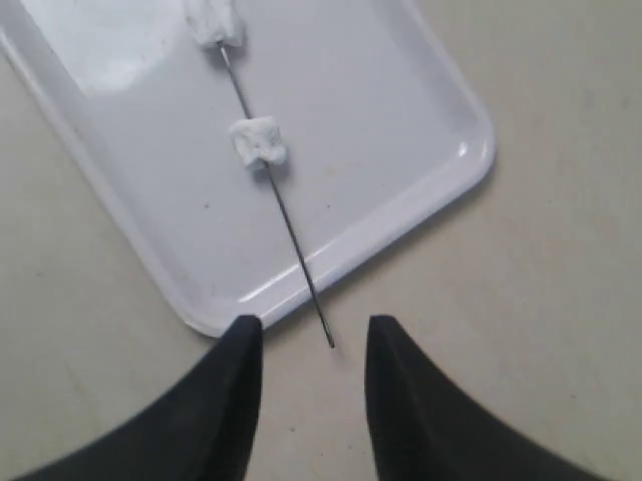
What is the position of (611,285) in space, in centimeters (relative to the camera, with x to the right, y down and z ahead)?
(16.8, 3.8, 28.7)

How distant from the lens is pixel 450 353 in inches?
10.35

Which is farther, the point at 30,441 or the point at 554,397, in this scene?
the point at 554,397

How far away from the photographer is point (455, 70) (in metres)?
0.280

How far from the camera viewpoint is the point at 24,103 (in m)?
0.238

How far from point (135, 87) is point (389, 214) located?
0.144 metres

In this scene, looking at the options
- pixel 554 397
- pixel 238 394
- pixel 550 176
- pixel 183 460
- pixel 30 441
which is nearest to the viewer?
pixel 183 460

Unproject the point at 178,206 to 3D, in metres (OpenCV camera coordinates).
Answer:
(-0.069, -0.006, 0.244)

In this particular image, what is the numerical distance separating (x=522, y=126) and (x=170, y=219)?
20.6cm

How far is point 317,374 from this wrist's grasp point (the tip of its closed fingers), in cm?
13.5

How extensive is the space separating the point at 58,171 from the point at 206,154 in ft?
0.226

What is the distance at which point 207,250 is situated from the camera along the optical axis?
0.243m

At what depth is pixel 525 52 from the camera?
0.986ft

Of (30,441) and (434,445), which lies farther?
(30,441)

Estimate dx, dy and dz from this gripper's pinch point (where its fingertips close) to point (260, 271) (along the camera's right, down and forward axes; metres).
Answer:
(-0.029, -0.006, 0.127)

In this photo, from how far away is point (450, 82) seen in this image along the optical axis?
0.279m

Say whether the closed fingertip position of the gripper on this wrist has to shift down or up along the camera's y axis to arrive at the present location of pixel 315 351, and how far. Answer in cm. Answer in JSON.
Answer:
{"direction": "down", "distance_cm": 3.4}

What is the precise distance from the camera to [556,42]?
0.306 metres

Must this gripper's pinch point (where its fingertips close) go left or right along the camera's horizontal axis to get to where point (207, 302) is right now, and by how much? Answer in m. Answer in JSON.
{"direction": "left", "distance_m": 0.053}

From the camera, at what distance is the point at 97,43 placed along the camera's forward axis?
0.248 m

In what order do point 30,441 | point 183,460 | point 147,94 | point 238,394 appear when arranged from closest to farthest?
point 183,460
point 238,394
point 30,441
point 147,94

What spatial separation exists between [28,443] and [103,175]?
0.404 ft

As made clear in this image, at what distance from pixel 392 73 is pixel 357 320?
0.138m

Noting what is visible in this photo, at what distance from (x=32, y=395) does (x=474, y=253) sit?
0.747ft

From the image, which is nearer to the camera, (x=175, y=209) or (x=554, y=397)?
(x=175, y=209)

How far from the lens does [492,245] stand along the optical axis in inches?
10.89

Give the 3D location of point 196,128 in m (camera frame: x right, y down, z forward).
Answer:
(-0.062, -0.046, 0.251)
